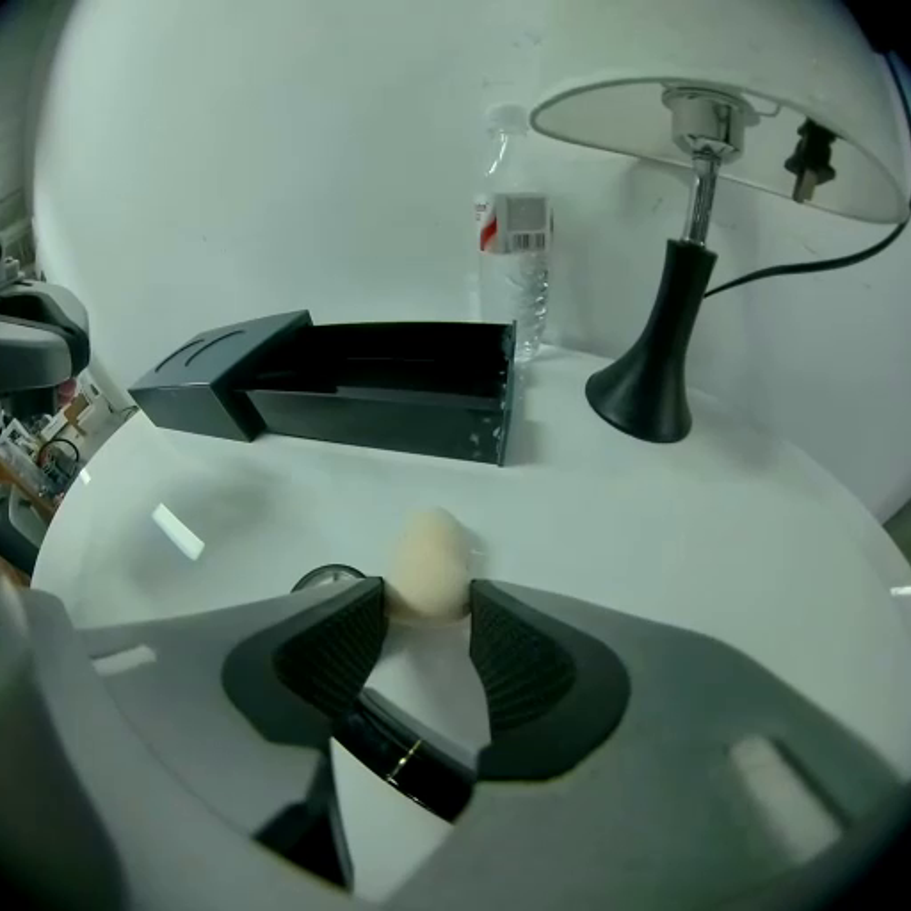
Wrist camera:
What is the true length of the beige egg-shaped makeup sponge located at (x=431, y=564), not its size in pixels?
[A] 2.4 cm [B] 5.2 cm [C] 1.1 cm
B
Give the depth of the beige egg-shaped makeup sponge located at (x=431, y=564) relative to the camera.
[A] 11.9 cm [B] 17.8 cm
A
